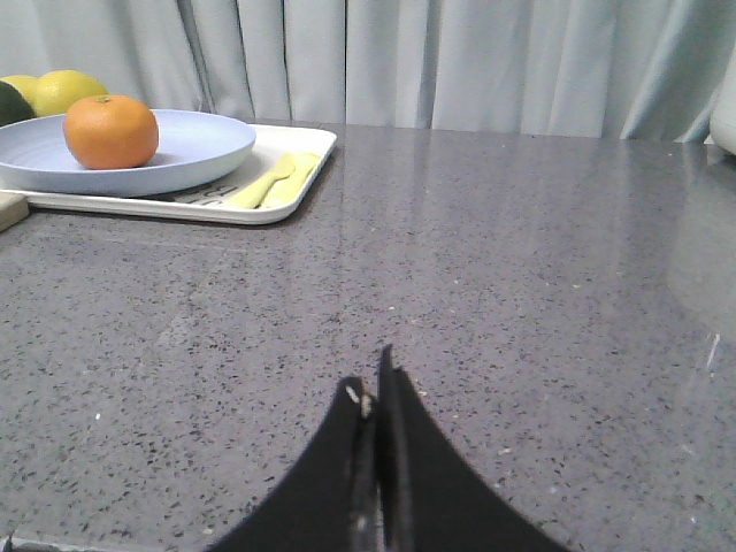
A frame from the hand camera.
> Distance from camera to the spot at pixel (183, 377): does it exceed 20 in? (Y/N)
N.
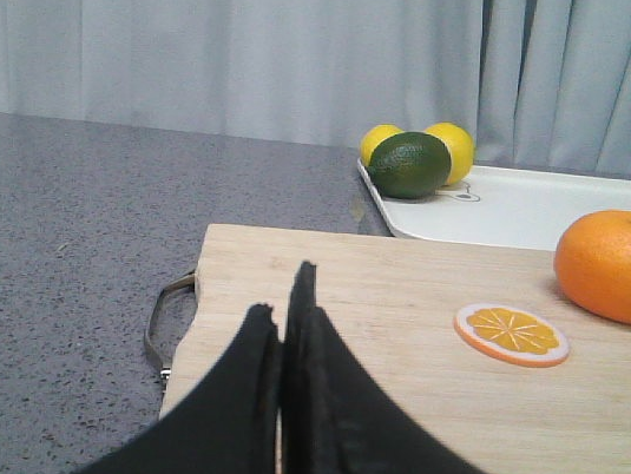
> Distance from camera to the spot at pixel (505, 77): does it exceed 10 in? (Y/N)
Y.
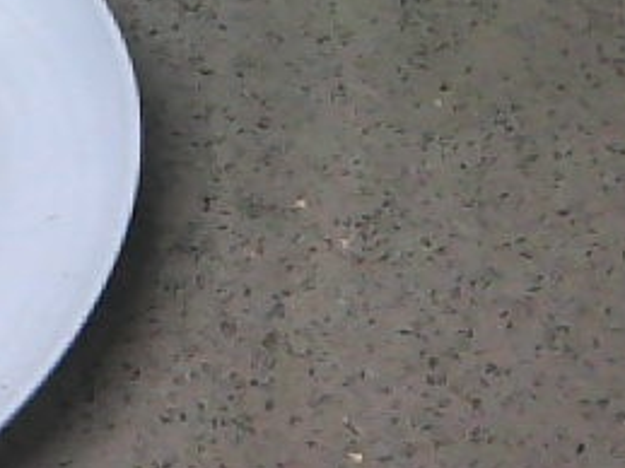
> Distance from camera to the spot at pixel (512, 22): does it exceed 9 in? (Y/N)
Y.
